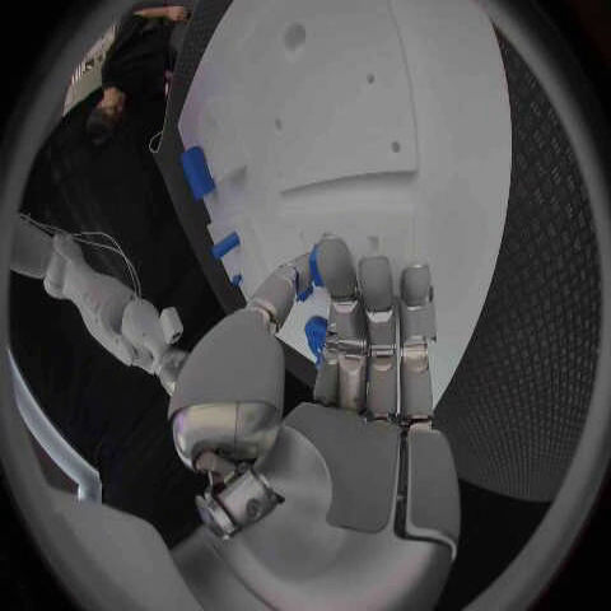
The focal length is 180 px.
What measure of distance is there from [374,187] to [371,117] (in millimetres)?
36

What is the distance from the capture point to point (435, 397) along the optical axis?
149 mm

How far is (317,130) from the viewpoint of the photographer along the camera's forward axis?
3.37 inches

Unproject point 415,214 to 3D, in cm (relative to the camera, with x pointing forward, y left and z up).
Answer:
(8.9, -6.5, 4.5)

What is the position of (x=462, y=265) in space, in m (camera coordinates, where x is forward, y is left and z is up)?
(0.080, -0.093, 0.020)

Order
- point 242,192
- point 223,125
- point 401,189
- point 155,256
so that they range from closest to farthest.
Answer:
point 401,189
point 223,125
point 242,192
point 155,256

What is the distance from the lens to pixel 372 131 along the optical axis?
6.9 cm

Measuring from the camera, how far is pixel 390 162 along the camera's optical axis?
0.072 m

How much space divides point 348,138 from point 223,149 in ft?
0.456

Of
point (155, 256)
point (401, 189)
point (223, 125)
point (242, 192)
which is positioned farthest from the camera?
point (155, 256)

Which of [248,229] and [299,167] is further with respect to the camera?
[248,229]

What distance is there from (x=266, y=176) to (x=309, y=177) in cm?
6.0

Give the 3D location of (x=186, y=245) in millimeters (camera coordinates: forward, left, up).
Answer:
(582, 489, 196)

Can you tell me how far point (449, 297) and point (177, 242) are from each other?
78.2 cm

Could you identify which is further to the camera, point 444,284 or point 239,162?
point 239,162

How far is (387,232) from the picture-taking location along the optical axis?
0.323 feet

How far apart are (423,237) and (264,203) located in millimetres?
150

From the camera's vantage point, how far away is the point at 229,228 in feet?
0.716

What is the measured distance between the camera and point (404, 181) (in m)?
0.081

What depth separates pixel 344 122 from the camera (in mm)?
74

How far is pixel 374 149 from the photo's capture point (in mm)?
73

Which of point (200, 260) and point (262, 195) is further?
point (200, 260)
